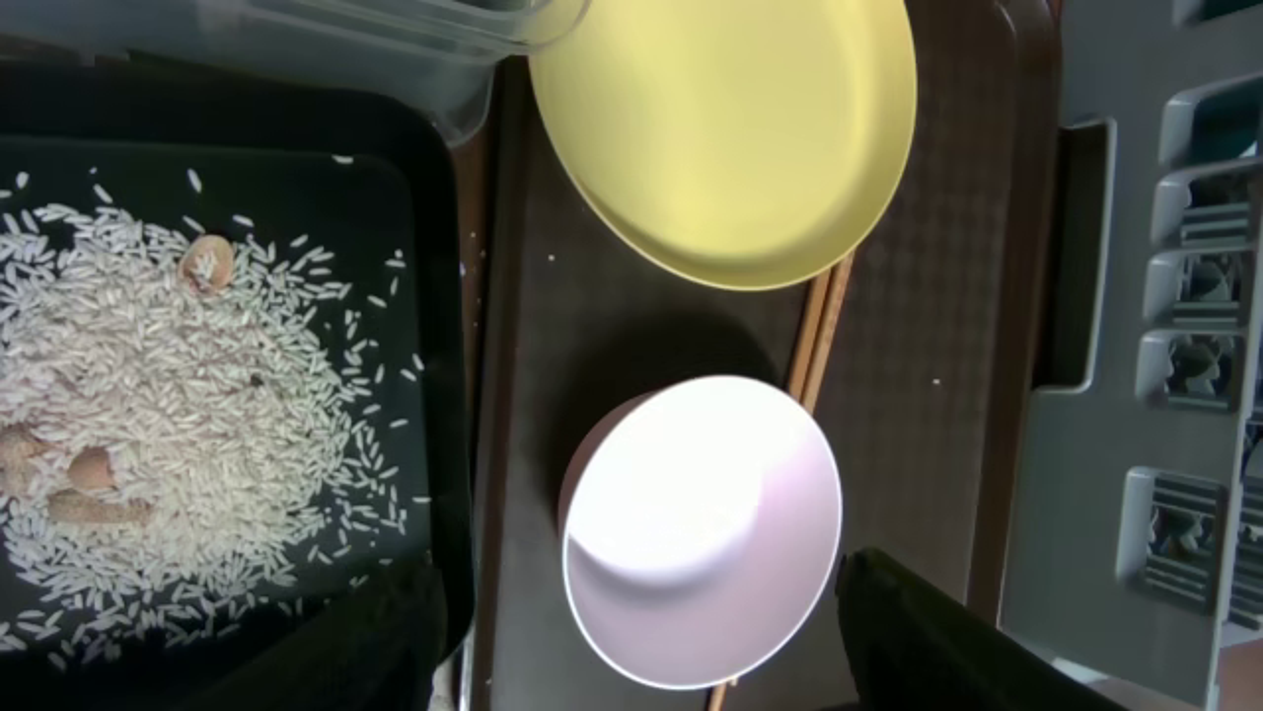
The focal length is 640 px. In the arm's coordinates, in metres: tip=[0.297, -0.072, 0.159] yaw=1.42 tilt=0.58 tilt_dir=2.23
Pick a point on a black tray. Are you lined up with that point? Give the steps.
Black tray: pixel (125, 121)
Spot straight below the gripper: (464, 431)
Error right in the picture ≈ -0.099 m
Error up in the picture ≈ 0.097 m
Picture right, in the arm's axes = (cos(yaw), sin(yaw)) = (cos(1.42), sin(1.42)) = (0.150, 0.989)
Picture up, in the arm's axes = (-sin(yaw), cos(yaw)) = (-0.989, 0.150)
Move = error right × picture right + error up × picture up = -0.099 × (0.150, 0.989) + 0.097 × (-0.989, 0.150) = (-0.111, -0.083) m
Target = tip + move = (0.297, -0.072) + (-0.111, -0.083) = (0.186, -0.155) m
Length of the move = √((-0.111)² + (-0.083)²) = 0.139 m
Lined up (within 0.02 m)? 0.139 ≥ 0.02, so no
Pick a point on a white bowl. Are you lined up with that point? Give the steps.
White bowl: pixel (703, 490)
Spot straight below the gripper: (464, 431)
Error right in the picture ≈ 0.105 m
Error up in the picture ≈ -0.035 m
Picture right, in the arm's axes = (cos(yaw), sin(yaw)) = (cos(1.42), sin(1.42)) = (0.150, 0.989)
Picture up, in the arm's axes = (-sin(yaw), cos(yaw)) = (-0.989, 0.150)
Move = error right × picture right + error up × picture up = 0.105 × (0.150, 0.989) + (-0.035) × (-0.989, 0.150) = (0.050, 0.099) m
Target = tip + move = (0.297, -0.072) + (0.050, 0.099) = (0.347, 0.027) m
Length of the move = √(0.050² + 0.099²) = 0.111 m
Lined up (within 0.02 m)? 0.111 ≥ 0.02, so no
